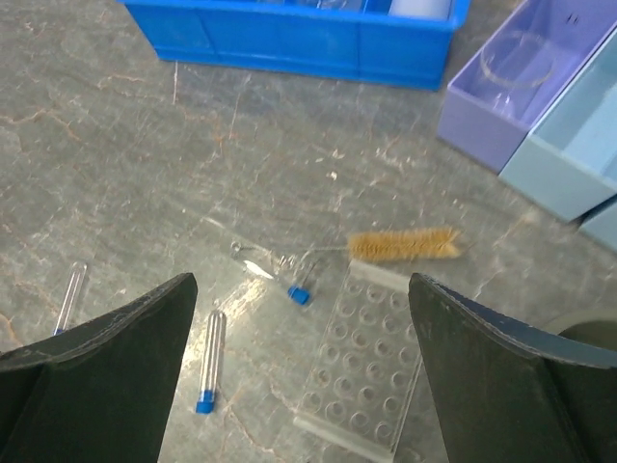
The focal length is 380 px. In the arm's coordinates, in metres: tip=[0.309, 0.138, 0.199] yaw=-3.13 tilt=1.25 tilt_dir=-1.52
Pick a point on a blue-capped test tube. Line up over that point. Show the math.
Blue-capped test tube: at (217, 320)
Where the gripper would land: (329, 334)
Offset right in the image ≈ -0.103 m
Offset up in the image ≈ 0.018 m
Image right, in the arm's axes = (cos(yaw), sin(yaw)) = (cos(-3.13), sin(-3.13)) = (-1.000, -0.012)
Image up, in the arm's axes = (-sin(yaw), cos(yaw)) = (0.012, -1.000)
Move = offset right × image right + offset up × image up = -0.103 × (-1.000, -0.012) + 0.018 × (0.012, -1.000) = (0.103, -0.017) m
Target = tip + move = (0.309, 0.138) + (0.103, -0.017) = (0.412, 0.121) m
Distance to move = √(0.103² + (-0.017)²) = 0.104 m
Already lined up (within 0.02 m)? 0.104 ≥ 0.02, so no
